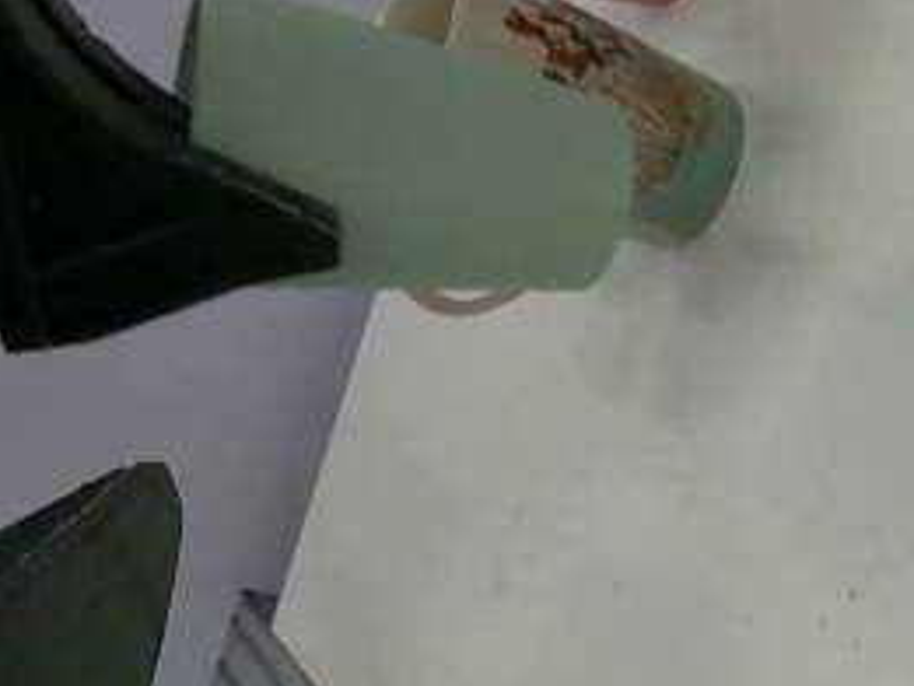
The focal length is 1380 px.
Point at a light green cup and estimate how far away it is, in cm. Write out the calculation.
Location: (474, 176)
Endpoints: (359, 284), (431, 46)
Size in pixels = √((431 − 359)² + (284 − 46)²) = 249 px
Actual size ≈ 6.9 cm
Distance from the camera = focal length × actual size / size in pixels = 1380 × 6.9 / 249 = 38.2 cm
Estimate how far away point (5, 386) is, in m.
0.807
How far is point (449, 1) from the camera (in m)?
0.547
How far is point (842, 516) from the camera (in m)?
0.454
